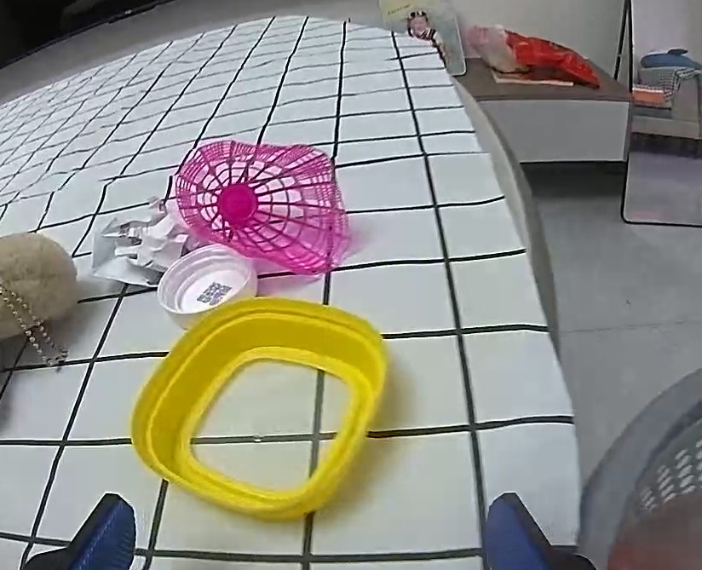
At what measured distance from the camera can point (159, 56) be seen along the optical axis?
57.3 centimetres

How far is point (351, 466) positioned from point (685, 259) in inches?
57.69

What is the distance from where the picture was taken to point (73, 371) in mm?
187

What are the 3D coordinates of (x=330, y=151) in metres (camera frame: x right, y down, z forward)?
(-0.010, -0.075, 0.286)

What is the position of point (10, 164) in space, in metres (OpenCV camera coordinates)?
(-0.308, -0.126, 0.404)

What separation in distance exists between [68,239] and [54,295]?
0.303ft

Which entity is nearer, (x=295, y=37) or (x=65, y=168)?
(x=65, y=168)

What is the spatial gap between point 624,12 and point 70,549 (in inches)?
62.48

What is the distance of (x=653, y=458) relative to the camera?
6.17 inches

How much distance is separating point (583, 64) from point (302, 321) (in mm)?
1362

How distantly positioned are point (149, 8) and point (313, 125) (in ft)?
3.989

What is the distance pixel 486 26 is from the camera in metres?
1.298

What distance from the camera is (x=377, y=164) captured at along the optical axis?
0.876 ft

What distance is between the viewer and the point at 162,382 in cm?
15.7

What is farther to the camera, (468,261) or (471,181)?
(471,181)

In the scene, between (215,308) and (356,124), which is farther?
(356,124)

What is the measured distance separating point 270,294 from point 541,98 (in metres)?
1.219

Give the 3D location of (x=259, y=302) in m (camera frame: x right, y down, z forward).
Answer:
(-0.031, 0.005, 0.175)

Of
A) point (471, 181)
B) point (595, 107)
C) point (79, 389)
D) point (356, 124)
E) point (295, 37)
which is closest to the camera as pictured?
point (79, 389)

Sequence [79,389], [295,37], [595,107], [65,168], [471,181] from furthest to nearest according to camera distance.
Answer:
1. [595,107]
2. [295,37]
3. [65,168]
4. [471,181]
5. [79,389]

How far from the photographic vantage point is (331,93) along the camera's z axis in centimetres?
35.6

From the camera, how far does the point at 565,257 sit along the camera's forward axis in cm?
129.9

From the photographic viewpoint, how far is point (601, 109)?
1.198 meters
